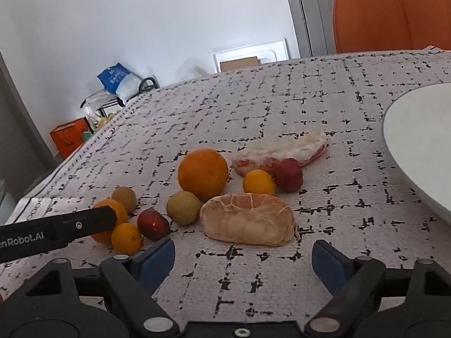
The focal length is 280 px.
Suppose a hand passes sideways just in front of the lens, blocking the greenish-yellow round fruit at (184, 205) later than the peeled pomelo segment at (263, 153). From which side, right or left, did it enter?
right
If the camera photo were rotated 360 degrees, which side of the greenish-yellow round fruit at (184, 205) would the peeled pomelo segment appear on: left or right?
right
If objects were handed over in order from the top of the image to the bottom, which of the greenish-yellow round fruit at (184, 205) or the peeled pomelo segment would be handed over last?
the greenish-yellow round fruit
